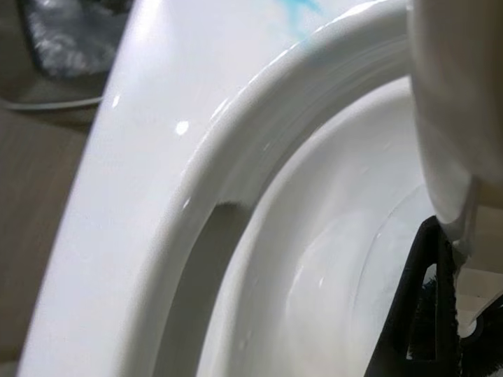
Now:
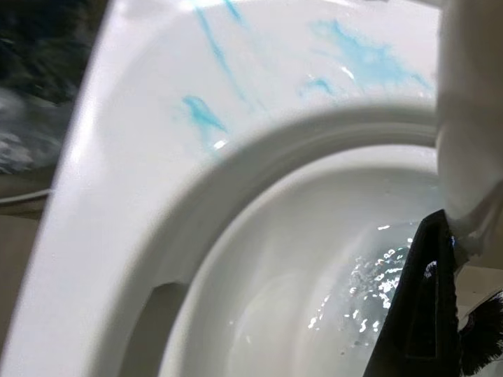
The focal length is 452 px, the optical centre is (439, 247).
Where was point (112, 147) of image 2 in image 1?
[182, 26]
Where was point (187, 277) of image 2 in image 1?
[252, 198]
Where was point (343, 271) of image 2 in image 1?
[414, 215]
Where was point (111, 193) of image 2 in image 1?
[178, 82]
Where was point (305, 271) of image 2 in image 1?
[375, 210]
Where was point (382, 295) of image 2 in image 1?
hidden
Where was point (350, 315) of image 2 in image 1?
hidden
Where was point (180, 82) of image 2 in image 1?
out of view
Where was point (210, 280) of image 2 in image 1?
[275, 207]
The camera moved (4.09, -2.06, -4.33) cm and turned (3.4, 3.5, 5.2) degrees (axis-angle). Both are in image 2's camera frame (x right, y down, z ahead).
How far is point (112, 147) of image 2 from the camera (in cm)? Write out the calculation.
In image 1: (182, 26)
Lens distortion: too large to triangulate
Estimated depth ≈ 23.1 cm
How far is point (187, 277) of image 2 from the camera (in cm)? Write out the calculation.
In image 1: (252, 198)
Lens distortion: small
Without the rotation = (252, 198) rotated by (-3.4, -3.5, -5.2) degrees = (217, 243)
Shift in y = 243 - 277 = -34 px
Pixels from centre = 243 - 247 = -4 px
Depth = (focal length * move down - pixels from centre * move ahead) / shift = (452 * (-2.06) - (-4) * (-4.33)) / (-34) = (-931.12 - 17.32) / (-34) = -948.44 / (-34) = 27.9 cm
